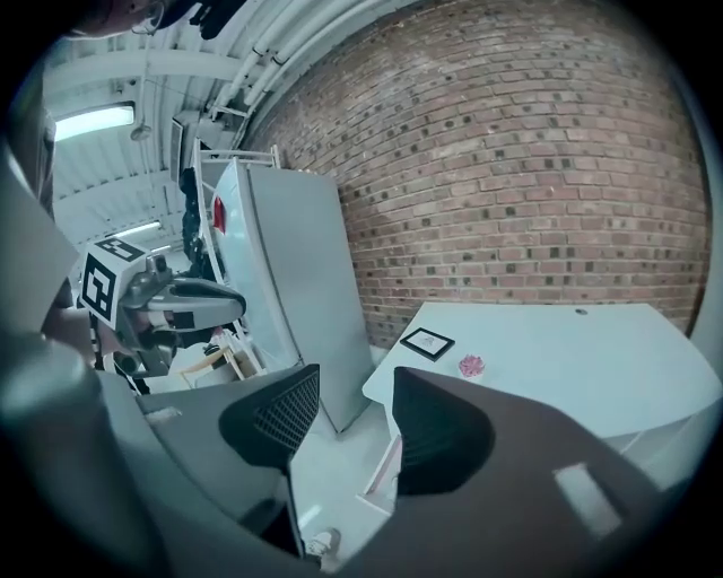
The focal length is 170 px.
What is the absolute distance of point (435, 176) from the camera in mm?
636

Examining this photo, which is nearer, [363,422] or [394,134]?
[394,134]

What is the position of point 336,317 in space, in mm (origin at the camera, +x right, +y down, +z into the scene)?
(-119, 177, 876)

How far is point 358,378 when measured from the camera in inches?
40.57

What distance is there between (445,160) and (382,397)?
89.4cm

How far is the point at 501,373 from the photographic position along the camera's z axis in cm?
33.6

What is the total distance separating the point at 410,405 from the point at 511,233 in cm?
78.5

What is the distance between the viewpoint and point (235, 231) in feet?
1.86

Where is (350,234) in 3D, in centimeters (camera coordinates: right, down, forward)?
(-4.8, -30.3, 100.8)

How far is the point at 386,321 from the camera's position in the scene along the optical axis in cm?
106.2

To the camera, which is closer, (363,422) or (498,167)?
(498,167)

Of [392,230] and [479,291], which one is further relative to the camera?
[392,230]

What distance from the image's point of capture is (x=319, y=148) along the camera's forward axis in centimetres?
91.6

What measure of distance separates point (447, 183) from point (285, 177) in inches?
27.16

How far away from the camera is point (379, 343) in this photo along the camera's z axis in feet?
3.82

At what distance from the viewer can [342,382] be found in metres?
0.91

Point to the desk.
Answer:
[588, 350]

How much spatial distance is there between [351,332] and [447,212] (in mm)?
802
